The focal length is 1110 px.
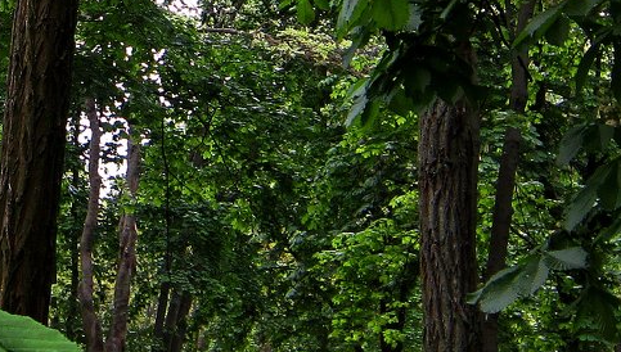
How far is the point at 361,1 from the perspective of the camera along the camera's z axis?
3.39 metres

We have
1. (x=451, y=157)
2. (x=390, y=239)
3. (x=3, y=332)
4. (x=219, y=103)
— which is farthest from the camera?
(x=390, y=239)

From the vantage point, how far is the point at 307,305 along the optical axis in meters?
20.6

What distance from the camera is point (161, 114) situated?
11946 mm

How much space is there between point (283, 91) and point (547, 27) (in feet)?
37.5

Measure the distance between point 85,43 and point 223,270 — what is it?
8415 mm

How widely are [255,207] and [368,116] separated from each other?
42.3 ft

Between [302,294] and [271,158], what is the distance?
745 centimetres

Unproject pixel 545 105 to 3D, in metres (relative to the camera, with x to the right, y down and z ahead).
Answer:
(3.11, -0.94, 15.09)

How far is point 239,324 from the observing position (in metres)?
21.9

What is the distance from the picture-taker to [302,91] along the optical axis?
1533 cm

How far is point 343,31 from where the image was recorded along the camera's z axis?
11.6 ft

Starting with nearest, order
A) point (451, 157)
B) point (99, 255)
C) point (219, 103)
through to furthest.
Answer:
1. point (451, 157)
2. point (219, 103)
3. point (99, 255)

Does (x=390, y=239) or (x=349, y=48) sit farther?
(x=390, y=239)

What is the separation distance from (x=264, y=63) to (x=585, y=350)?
10484 millimetres

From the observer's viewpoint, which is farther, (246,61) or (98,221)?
(98,221)

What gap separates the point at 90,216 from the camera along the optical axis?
55.6 ft

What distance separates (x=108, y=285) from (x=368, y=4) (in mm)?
27018

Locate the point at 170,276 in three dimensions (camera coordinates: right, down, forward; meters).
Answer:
(-2.33, 1.67, 18.36)

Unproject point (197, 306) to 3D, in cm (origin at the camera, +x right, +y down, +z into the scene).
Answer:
(-241, 276, 2354)

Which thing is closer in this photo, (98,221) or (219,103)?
(219,103)

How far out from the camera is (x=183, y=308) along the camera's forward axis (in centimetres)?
2253

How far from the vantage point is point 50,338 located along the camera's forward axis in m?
1.02
